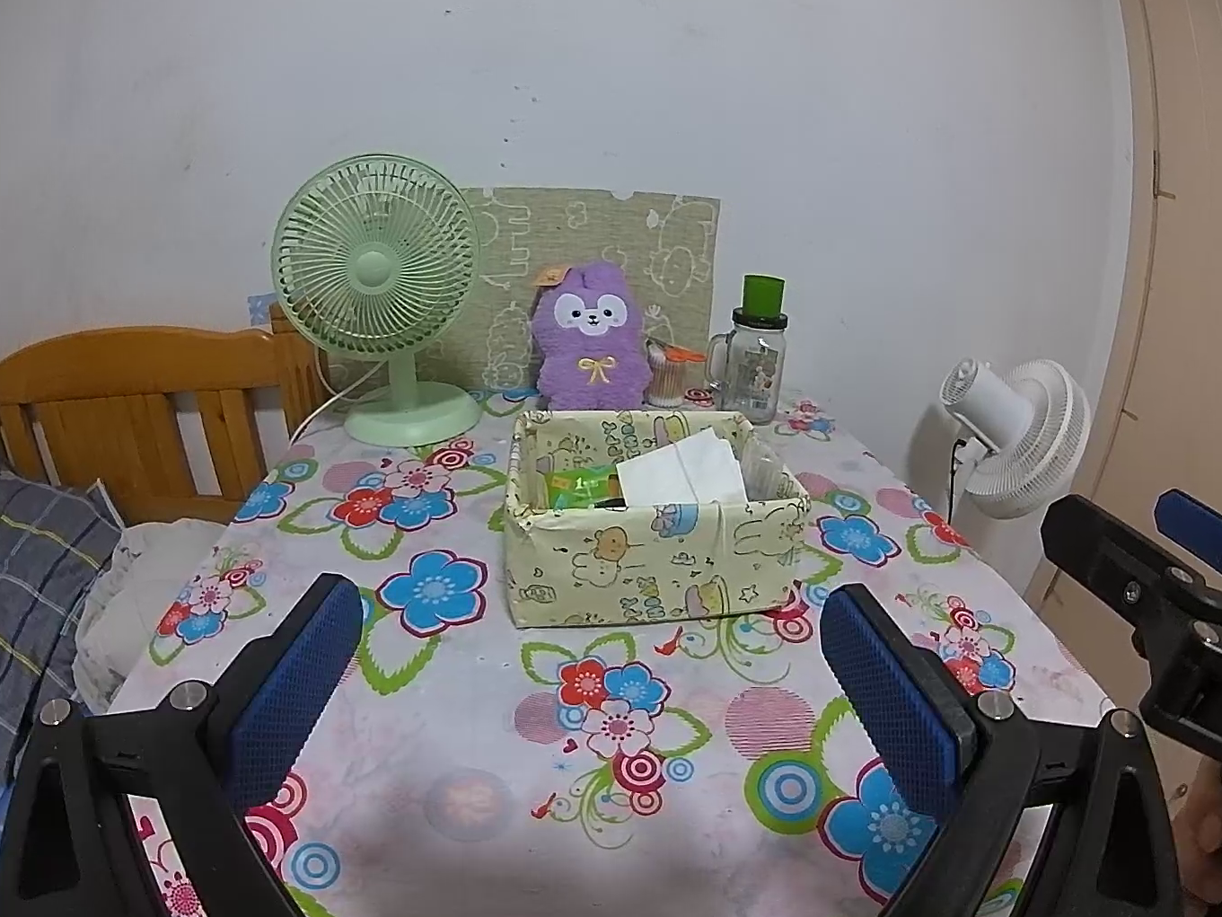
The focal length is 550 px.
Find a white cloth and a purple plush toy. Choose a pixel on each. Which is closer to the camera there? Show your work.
White cloth: pixel (156, 557), depth ~ 48.9 cm
Purple plush toy: pixel (584, 322), depth ~ 67.2 cm
Compare the depths: 48.9 < 67.2
Closer: white cloth
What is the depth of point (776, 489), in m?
0.376
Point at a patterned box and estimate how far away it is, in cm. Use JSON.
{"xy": [600, 565], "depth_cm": 33.1}
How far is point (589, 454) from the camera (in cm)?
46.7
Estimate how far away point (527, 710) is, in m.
0.294
